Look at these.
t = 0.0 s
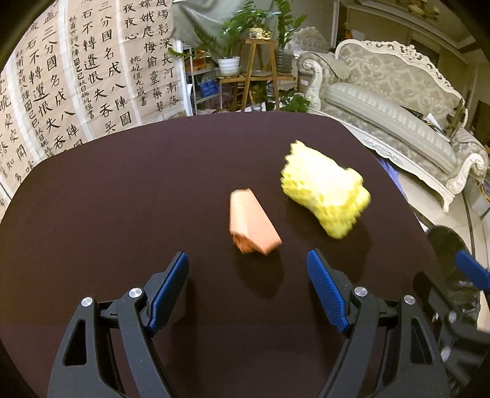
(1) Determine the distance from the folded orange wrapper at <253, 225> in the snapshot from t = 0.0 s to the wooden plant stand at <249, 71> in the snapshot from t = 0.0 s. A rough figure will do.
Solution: 49 inches
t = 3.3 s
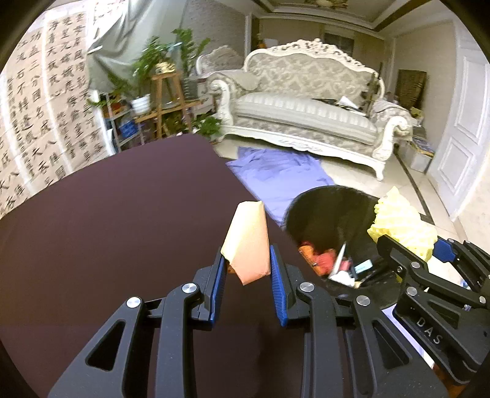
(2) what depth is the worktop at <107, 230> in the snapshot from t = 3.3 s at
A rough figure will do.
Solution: 7 inches
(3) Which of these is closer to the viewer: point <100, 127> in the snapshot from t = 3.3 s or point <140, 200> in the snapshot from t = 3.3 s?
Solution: point <140, 200> in the snapshot from t = 3.3 s
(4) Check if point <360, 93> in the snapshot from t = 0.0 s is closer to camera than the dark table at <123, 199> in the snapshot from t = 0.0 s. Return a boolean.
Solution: false
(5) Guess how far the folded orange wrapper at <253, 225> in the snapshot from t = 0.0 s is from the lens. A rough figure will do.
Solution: 5 inches
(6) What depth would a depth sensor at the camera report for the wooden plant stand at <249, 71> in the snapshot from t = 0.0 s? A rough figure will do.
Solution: 39 inches
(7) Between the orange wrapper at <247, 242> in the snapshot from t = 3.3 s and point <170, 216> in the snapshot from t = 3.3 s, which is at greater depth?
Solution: point <170, 216> in the snapshot from t = 3.3 s
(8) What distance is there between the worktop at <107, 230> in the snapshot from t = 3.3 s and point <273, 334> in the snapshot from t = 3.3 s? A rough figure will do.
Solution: 8 inches
